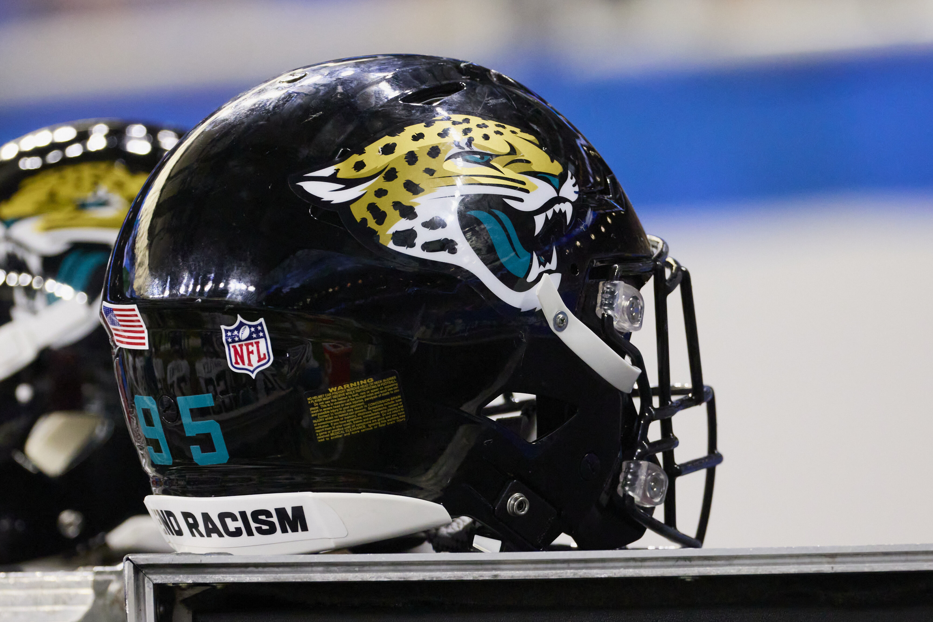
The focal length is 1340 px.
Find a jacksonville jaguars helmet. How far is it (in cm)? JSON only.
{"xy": [397, 321], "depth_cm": 72.7}
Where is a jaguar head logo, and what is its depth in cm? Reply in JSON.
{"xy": [459, 200], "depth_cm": 73.8}
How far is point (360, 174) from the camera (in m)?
0.74
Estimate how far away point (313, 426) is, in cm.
72.9
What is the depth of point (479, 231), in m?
0.74
